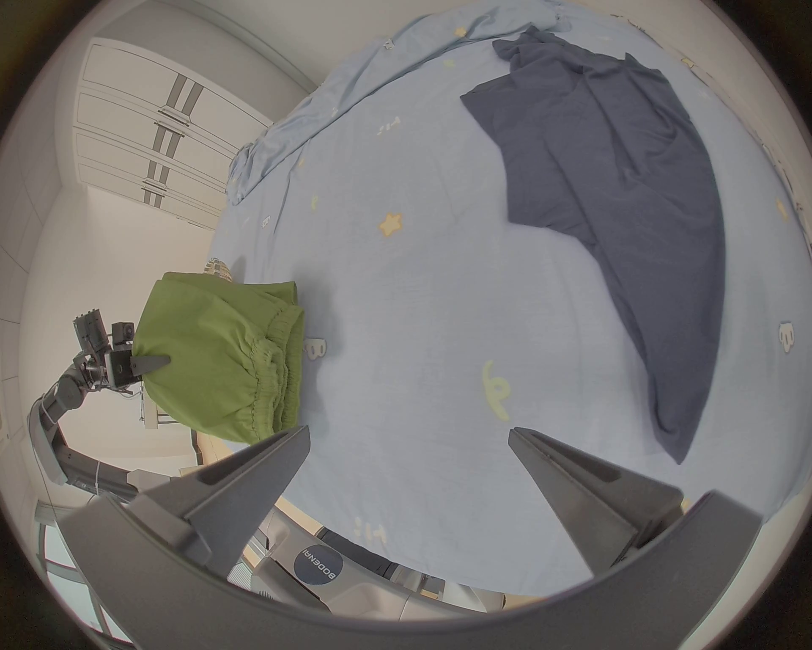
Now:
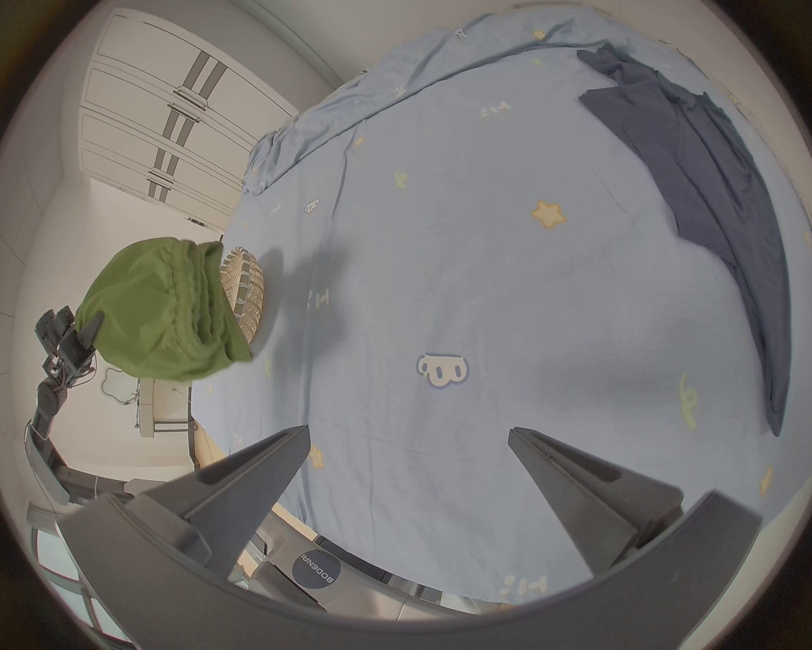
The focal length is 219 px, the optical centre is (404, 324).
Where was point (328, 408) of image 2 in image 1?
hidden
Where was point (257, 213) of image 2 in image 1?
[234, 222]
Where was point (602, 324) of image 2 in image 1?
[408, 314]
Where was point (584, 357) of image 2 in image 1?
[392, 340]
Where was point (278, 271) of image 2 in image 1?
[242, 277]
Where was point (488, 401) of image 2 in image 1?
[335, 371]
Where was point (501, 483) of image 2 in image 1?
[343, 433]
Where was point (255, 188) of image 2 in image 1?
[234, 198]
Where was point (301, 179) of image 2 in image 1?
[263, 195]
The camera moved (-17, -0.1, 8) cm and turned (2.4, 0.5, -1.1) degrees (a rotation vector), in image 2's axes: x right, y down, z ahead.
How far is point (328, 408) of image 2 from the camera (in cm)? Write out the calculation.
In image 1: hidden, so can't triangulate
Depth ≈ 28.0 cm
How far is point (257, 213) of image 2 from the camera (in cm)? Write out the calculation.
In image 1: (234, 222)
Lens distortion: too large to triangulate
Depth ≈ 64.5 cm
